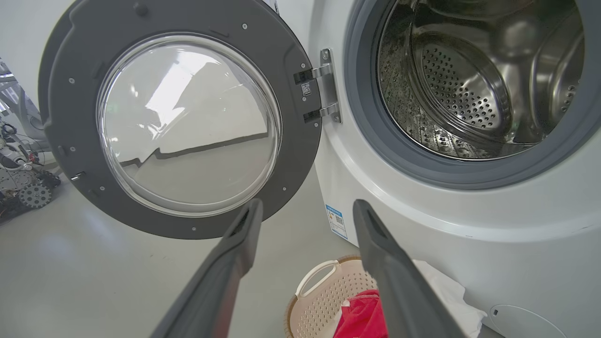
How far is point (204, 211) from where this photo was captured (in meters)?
0.345

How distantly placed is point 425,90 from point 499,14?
19.8cm

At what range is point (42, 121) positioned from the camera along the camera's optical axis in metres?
0.305

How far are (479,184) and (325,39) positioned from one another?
31.7cm

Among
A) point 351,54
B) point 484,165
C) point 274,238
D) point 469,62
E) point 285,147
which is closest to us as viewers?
point 484,165

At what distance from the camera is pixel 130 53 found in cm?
30.0

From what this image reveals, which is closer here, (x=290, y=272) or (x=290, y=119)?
(x=290, y=119)

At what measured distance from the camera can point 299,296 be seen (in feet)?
1.329

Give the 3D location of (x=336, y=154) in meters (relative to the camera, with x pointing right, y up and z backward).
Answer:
(0.082, 0.030, -0.480)

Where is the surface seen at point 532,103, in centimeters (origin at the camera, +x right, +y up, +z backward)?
(49.2, 13.9, -45.2)

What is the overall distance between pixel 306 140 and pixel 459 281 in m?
0.358

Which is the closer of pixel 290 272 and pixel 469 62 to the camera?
pixel 469 62

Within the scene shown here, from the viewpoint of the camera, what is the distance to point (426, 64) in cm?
55.0

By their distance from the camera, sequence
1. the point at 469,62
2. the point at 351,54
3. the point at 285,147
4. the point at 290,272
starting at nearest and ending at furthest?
1. the point at 351,54
2. the point at 285,147
3. the point at 469,62
4. the point at 290,272

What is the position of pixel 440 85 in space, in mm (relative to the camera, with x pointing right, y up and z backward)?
(351, 205, -552)

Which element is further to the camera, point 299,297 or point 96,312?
point 96,312

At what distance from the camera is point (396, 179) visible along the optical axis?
0.408 m

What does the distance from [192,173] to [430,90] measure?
57.6cm

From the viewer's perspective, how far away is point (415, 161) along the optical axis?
373 millimetres

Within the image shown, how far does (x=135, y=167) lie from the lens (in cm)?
31.3

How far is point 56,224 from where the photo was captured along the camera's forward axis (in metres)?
1.226

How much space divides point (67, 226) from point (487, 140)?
183.8 cm

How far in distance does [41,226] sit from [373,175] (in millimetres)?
1813
